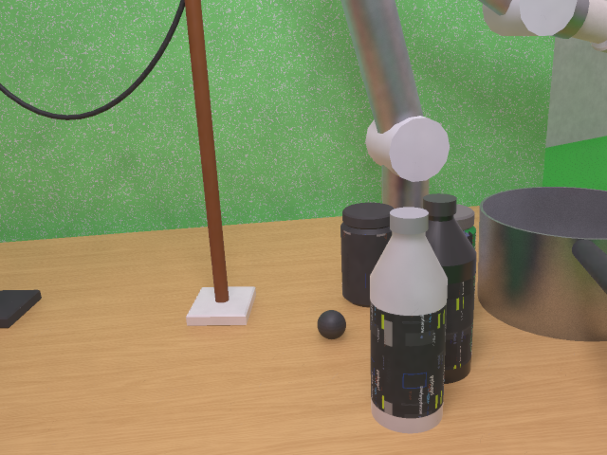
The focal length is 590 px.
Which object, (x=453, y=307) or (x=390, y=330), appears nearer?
(x=390, y=330)

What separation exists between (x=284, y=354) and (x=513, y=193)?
0.367m

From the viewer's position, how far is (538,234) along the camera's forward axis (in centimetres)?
60.5

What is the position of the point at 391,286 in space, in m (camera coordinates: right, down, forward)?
(0.068, 0.046, 0.460)

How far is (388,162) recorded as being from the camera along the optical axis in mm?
763

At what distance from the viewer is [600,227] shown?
75.1 cm

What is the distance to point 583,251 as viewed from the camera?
0.542m

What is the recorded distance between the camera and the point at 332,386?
0.566m

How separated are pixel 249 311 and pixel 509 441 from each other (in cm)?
33.5

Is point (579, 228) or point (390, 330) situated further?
point (579, 228)

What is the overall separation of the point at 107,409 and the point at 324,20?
2.399ft

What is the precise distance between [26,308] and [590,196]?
2.379 feet

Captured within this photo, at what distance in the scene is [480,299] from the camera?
714mm

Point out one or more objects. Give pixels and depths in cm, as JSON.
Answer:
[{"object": "bottle", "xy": [408, 328], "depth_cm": 46.4}, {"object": "jar", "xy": [362, 247], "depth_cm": 68.9}, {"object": "ball", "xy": [331, 324], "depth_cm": 63.3}]

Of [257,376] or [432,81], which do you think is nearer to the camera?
[257,376]

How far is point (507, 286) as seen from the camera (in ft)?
2.134

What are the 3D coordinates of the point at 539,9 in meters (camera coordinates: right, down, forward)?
(0.298, -0.277, 0.751)

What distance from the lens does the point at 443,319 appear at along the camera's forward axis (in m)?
0.476
